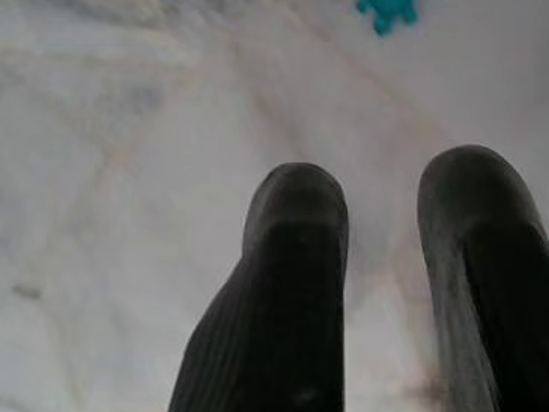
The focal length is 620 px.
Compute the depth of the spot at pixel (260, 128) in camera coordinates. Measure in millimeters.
roughly 676 mm
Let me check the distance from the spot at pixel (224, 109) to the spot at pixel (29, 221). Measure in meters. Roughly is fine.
roughly 0.26 m
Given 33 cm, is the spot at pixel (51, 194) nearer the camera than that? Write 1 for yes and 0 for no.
0
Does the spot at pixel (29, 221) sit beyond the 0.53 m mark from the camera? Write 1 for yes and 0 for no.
1
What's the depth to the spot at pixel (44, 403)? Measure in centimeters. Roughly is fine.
roughly 74 cm
